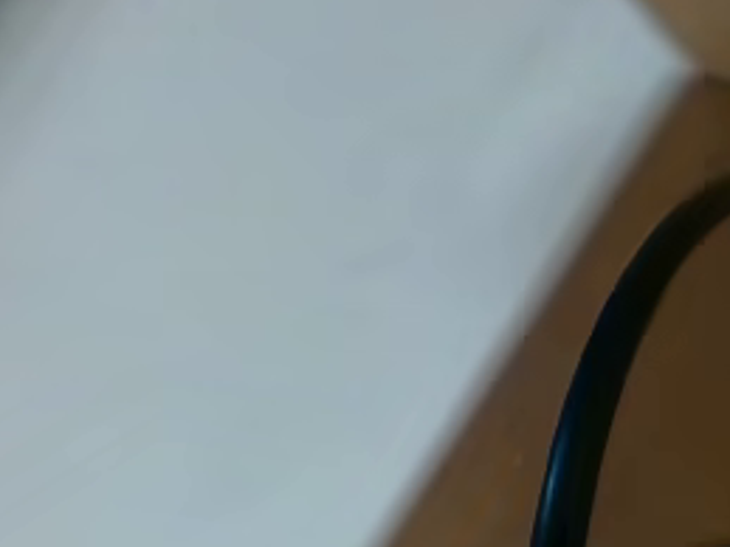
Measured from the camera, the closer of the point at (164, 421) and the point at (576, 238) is the point at (164, 421).
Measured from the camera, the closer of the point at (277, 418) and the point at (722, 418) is the point at (722, 418).
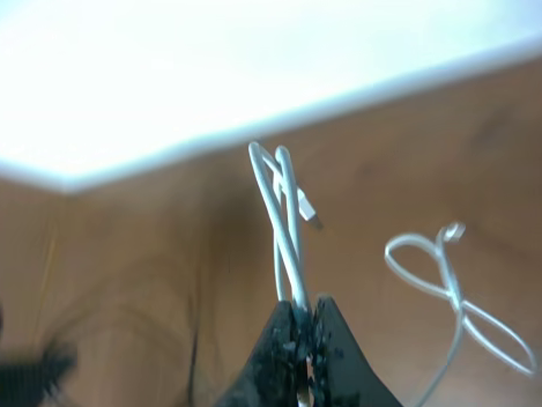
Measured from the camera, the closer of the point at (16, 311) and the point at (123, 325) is the point at (123, 325).
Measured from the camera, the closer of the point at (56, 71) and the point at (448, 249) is the point at (448, 249).
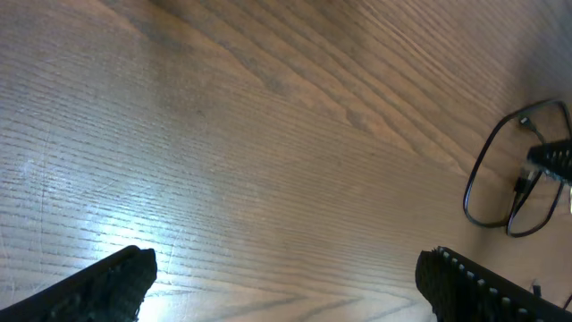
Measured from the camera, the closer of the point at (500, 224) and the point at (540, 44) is the point at (540, 44).
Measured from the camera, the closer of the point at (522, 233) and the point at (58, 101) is the point at (58, 101).
